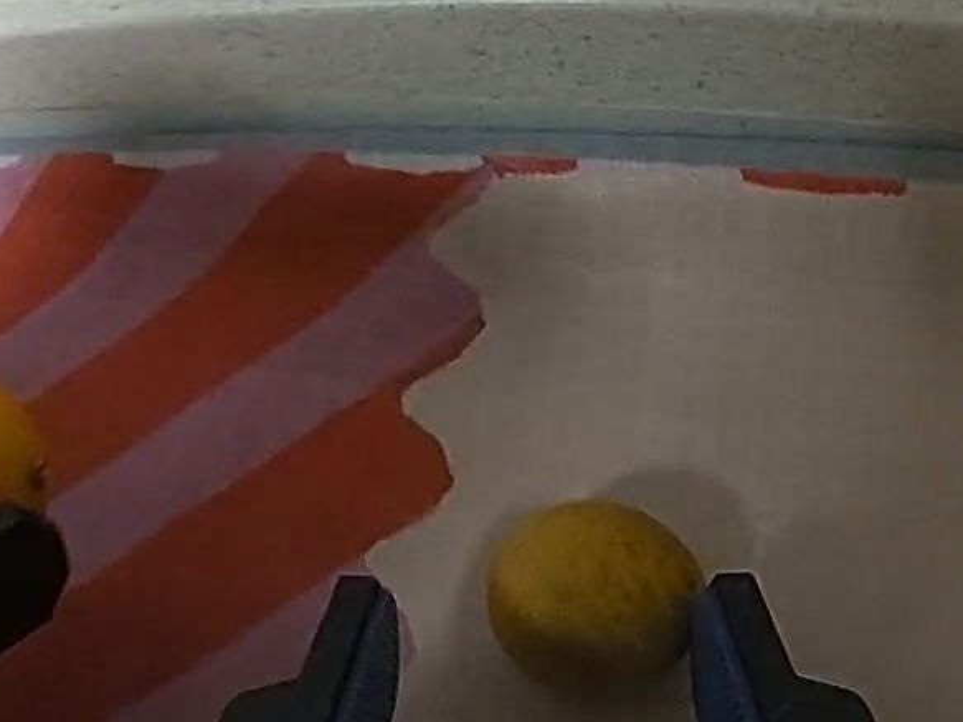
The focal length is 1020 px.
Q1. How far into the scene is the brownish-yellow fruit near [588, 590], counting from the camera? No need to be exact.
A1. Around 12 centimeters.

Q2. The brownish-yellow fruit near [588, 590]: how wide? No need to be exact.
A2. Around 3 centimeters.

